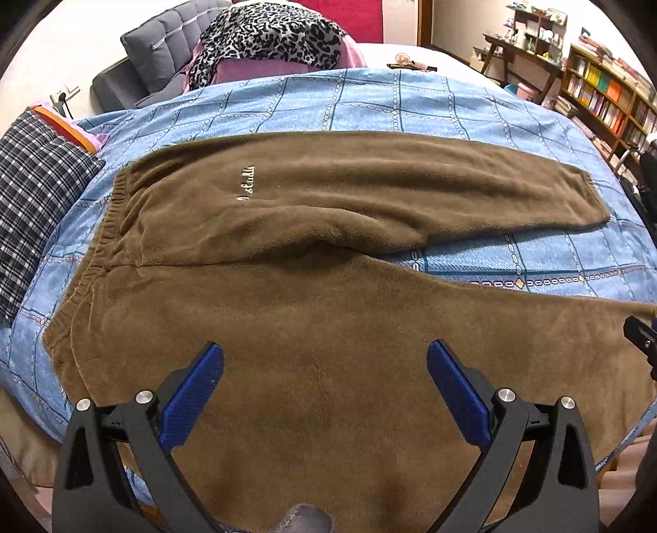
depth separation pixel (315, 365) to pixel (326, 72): 28.2 centimetres
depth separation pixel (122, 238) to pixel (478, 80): 83.4 centimetres
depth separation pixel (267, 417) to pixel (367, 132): 20.1 centimetres
